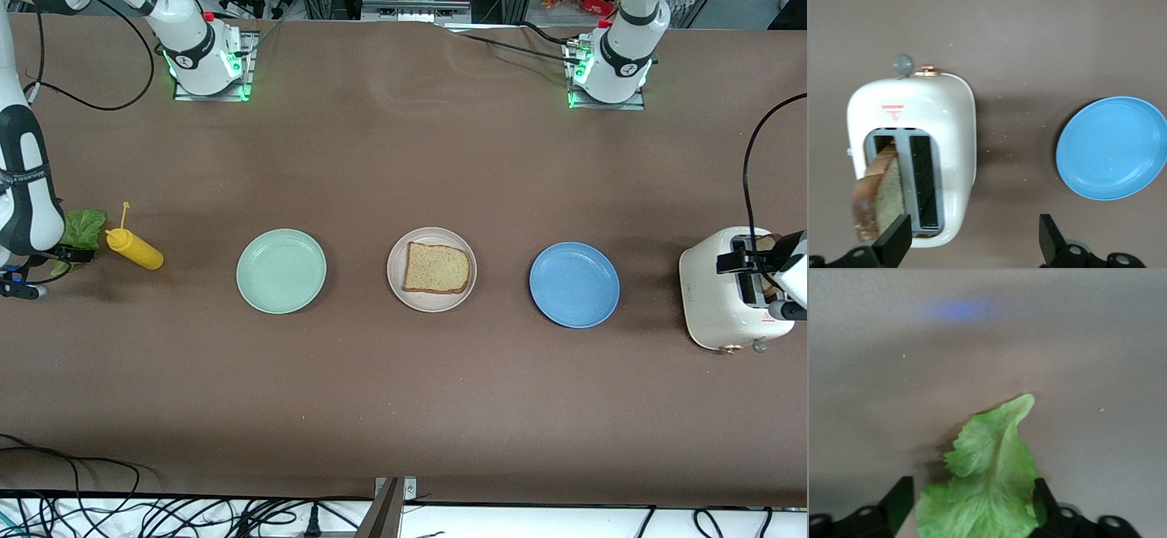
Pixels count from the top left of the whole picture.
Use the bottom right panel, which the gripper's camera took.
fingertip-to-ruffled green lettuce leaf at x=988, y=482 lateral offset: Right: 1 cm.
